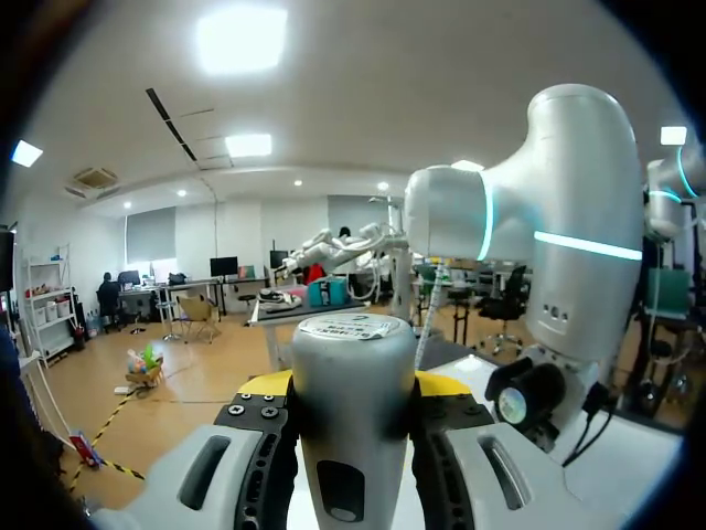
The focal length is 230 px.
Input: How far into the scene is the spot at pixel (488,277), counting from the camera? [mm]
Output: It's 4228 mm away.
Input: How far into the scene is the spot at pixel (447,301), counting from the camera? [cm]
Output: About 397.5 cm.
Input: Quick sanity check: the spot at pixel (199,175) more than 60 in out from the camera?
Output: yes
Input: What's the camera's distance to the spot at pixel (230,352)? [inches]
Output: Depth: 97.3 in.
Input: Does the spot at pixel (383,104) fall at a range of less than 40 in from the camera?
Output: no
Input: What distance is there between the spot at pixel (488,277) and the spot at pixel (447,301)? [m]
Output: Estimated: 1.143 m.
